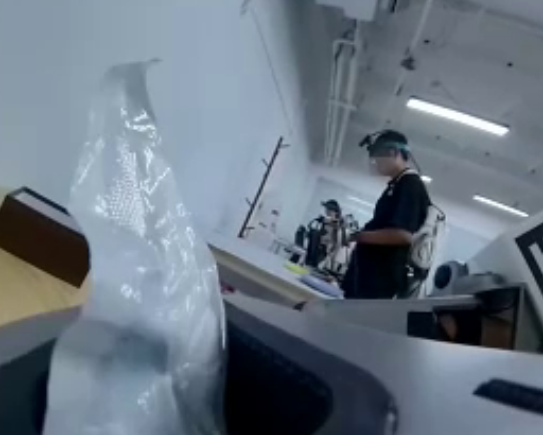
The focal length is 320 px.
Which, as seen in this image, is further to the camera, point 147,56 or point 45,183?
point 147,56

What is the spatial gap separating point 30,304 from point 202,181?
62.91 inches

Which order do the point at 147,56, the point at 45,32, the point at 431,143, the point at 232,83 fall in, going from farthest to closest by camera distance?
the point at 431,143 > the point at 232,83 > the point at 147,56 > the point at 45,32

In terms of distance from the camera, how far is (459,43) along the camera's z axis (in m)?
2.855

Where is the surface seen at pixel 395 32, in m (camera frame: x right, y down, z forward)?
(1.294, -1.687, 2.822)

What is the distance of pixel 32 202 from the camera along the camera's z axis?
20.50 inches

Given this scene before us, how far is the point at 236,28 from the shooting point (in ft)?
5.110

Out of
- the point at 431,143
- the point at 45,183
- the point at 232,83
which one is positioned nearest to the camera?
the point at 45,183

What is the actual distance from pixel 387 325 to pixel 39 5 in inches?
35.73

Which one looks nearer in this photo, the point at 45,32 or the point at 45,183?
the point at 45,32

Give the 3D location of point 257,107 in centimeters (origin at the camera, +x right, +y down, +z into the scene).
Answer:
(-7.8, -80.5, 228.9)

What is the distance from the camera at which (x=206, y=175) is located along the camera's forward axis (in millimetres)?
1948

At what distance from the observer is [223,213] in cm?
253.4

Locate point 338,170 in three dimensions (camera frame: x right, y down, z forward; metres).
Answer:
(1.038, -0.692, 5.056)

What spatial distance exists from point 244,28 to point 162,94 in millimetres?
809

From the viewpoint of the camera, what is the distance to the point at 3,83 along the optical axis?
54.0 centimetres

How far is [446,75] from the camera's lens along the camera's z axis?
3.389 metres

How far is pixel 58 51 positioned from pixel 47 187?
0.432m

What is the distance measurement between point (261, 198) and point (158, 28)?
6.682 ft

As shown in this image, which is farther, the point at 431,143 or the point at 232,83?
the point at 431,143

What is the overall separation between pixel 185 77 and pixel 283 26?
4.296 feet

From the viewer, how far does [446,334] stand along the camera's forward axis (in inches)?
6.63

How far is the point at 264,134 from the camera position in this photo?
2678 mm
